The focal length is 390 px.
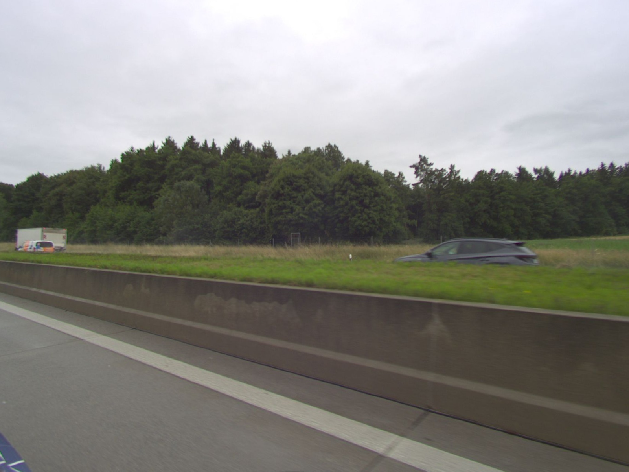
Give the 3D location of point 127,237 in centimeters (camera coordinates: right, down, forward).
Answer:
(-3556, 30, 7277)

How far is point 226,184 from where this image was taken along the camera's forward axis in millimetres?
66663

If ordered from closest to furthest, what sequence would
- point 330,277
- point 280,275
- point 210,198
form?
point 330,277 < point 280,275 < point 210,198

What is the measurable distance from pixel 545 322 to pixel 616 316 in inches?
18.1

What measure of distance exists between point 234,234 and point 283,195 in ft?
52.6

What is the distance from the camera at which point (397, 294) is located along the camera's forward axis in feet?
13.2

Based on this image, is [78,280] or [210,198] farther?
[210,198]

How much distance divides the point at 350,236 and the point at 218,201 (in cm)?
4020

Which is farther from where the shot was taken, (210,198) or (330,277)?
(210,198)

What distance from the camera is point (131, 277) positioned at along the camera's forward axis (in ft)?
22.9

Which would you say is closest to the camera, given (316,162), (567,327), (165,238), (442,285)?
(567,327)

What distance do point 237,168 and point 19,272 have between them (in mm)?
56173

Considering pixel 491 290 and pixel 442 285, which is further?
pixel 442 285

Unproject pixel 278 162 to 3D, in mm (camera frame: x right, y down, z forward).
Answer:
(-5659, -10998, 60198)

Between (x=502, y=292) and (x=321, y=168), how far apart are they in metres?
55.3

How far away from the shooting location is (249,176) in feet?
212

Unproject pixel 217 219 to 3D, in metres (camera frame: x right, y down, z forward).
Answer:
(-15.30, -2.60, 61.26)

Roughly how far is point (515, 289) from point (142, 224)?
73.4 metres

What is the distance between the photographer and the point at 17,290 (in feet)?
33.8

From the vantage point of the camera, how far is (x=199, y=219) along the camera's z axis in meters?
62.6

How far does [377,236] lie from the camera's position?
41.4 m

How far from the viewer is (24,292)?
10.1 meters

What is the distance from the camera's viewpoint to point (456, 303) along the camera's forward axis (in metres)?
3.57
